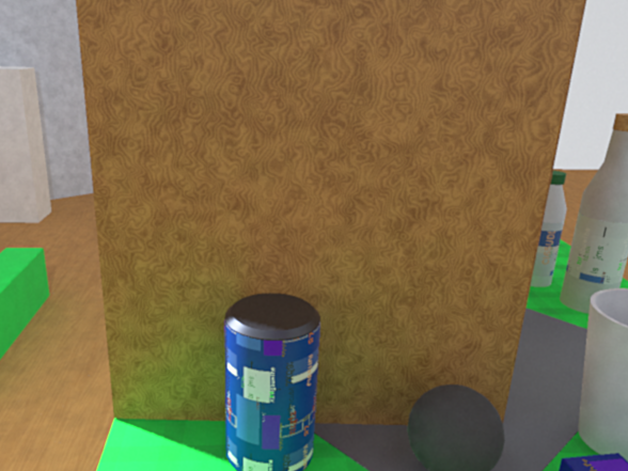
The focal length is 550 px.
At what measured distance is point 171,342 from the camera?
0.425 m

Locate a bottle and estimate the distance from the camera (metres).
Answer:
(606, 218), 0.653 metres

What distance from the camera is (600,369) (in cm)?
42.7

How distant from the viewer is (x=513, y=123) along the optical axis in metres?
0.386

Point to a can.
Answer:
(270, 385)

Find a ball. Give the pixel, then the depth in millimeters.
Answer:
(456, 433), 375 millimeters

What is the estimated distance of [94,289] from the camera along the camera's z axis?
2.377 meters

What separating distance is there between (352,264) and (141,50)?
8.16 inches

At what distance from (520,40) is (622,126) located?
1.107 feet

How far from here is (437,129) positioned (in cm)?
38.4

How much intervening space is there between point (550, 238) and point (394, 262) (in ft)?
1.331

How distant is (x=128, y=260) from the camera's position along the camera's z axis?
15.81 inches

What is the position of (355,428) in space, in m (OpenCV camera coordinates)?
(0.033, 0.158, 0.453)

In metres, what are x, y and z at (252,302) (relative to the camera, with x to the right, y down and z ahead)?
(-0.044, 0.048, 0.390)

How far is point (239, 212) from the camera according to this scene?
39.5cm

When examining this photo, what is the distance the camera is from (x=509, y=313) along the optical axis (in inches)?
17.05
